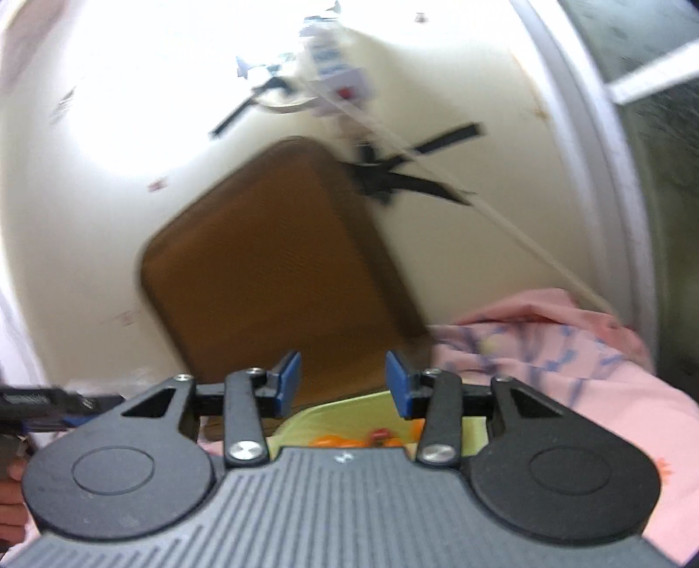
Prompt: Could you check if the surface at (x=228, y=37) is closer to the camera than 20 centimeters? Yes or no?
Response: No.

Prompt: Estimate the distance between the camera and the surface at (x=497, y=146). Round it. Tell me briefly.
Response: 36 centimeters from the camera.

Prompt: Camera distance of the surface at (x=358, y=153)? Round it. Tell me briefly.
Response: About 39 centimeters.

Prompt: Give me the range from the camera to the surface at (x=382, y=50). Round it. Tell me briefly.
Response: Maybe 36 centimeters.

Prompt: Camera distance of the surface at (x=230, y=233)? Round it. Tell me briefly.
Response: Somewhere near 43 centimeters.

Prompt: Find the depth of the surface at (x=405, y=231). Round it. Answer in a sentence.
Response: That's 40 centimeters.

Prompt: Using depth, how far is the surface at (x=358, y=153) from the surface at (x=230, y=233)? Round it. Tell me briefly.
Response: Approximately 20 centimeters.

